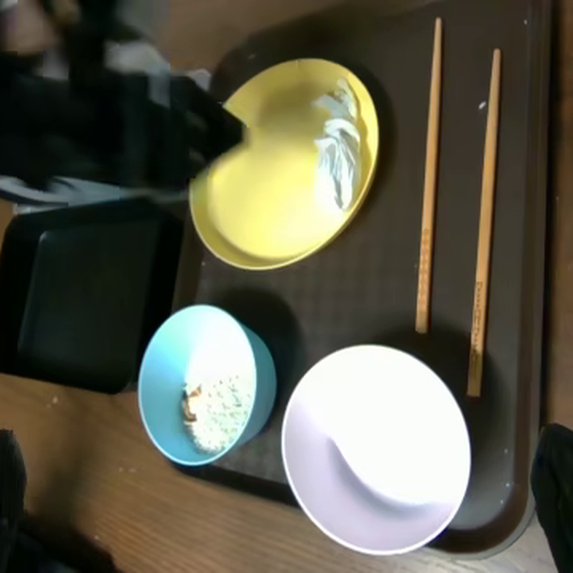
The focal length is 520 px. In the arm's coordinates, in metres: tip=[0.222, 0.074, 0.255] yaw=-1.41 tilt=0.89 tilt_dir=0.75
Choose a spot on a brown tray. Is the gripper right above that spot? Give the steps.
Brown tray: at (330, 303)
Going straight down, the gripper lands at: (518, 444)
Error right in the image ~ -0.120 m
Error up in the image ~ 0.101 m
Image right, in the arm's axes = (cos(yaw), sin(yaw)) = (cos(-1.41), sin(-1.41)) = (0.160, -0.987)
Image up, in the arm's axes = (-sin(yaw), cos(yaw)) = (0.987, 0.160)
Move = error right * image right + error up * image up = -0.120 * (0.160, -0.987) + 0.101 * (0.987, 0.160) = (0.080, 0.135) m
Goal = tip + move = (0.222, 0.074) + (0.080, 0.135) = (0.302, 0.209) m
Distance to move = sqrt(0.080**2 + 0.135**2) = 0.157 m
Lined up (within 0.02 m)? 0.157 >= 0.02, so no
